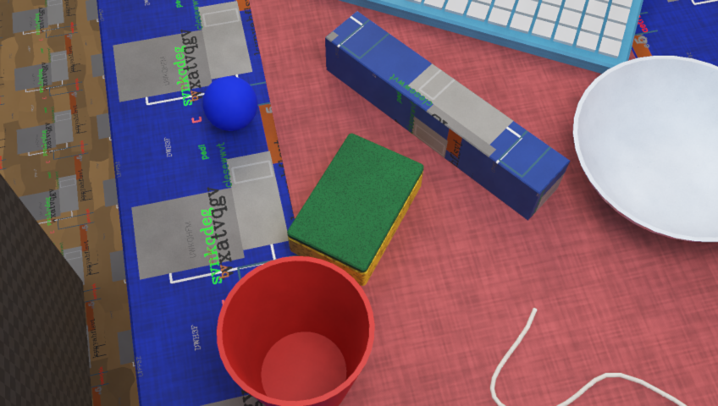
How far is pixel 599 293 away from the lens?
1.860 feet

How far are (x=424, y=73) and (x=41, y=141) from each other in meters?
1.257

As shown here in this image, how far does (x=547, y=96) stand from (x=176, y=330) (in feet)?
1.143

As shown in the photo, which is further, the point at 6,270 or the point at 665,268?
the point at 6,270

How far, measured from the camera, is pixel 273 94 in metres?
0.649

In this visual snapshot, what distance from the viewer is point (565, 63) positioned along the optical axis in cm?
66.4

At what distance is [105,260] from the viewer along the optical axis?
4.971 ft

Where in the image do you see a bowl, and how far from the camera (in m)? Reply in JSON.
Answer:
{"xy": [654, 144], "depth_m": 0.624}

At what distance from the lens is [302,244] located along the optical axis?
1.822 feet

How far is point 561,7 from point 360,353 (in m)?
0.372

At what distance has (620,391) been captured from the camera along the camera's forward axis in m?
0.533

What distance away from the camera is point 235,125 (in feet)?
2.004

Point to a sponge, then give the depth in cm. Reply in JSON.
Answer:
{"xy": [356, 207], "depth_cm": 56.4}

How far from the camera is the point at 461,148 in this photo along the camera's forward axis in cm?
59.2

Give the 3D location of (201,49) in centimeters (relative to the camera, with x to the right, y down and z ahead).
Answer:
(-13.4, -13.1, 67.3)

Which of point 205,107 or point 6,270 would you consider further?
point 6,270

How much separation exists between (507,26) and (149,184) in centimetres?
32.4

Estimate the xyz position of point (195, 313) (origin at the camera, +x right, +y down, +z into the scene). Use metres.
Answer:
(-0.116, 0.078, 0.559)
